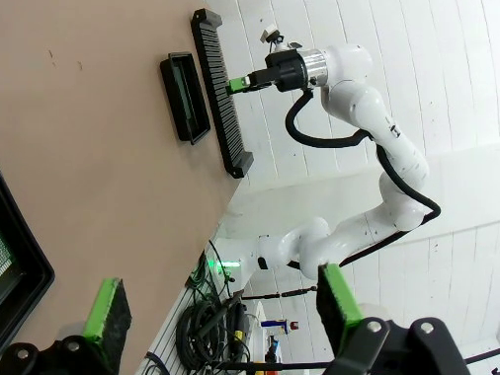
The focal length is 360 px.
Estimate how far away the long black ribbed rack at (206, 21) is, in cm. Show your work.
Real span ≈ 47.6 cm
Edges: (203, 8), (241, 177)
Span in the image = √((241 - 203)² + (177 - 8)²) = 173 px
Depth = focal length × real span / span in the image = 360 × 47.6 / 173 = 99.1 cm
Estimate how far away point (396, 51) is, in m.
1.892
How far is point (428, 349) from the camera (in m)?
0.079
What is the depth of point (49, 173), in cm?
35.5
